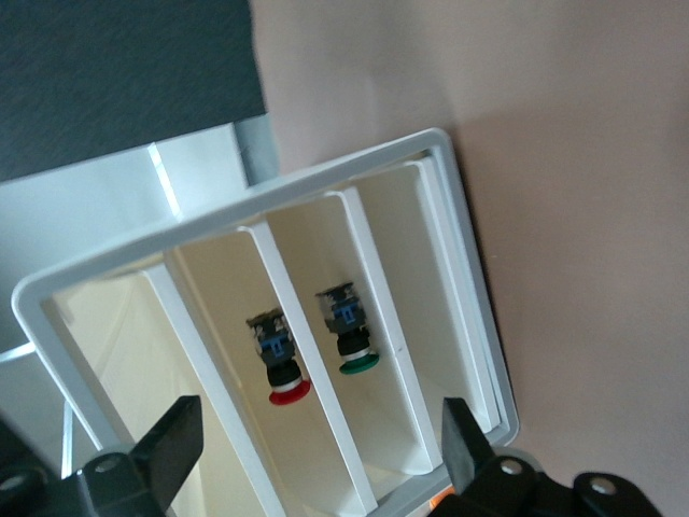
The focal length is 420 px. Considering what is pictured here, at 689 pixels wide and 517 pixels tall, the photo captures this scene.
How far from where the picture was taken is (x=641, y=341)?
23.8 cm

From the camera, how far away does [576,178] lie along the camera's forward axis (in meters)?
0.237

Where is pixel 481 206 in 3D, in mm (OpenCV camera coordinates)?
(102, -43, 317)

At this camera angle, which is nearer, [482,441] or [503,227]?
[482,441]

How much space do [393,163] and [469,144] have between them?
0.191 feet

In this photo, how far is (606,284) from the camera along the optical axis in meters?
0.244

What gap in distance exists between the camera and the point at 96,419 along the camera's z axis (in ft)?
0.793

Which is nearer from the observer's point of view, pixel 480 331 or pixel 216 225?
pixel 216 225

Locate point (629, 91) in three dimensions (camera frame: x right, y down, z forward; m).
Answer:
(0.133, -0.081, 0.196)

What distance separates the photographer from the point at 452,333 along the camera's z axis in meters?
0.372

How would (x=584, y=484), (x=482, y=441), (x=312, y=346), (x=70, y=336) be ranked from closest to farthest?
1. (x=584, y=484)
2. (x=482, y=441)
3. (x=70, y=336)
4. (x=312, y=346)

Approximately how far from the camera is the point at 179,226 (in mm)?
248

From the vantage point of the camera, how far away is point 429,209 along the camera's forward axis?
328 millimetres

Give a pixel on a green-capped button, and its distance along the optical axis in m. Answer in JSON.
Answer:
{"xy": [351, 337], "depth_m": 0.374}

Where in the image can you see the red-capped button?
[282, 369]

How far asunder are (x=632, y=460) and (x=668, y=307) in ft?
0.411

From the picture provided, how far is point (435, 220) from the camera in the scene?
1.067 ft

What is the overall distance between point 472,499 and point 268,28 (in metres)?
0.603

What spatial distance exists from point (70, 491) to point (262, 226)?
182 millimetres
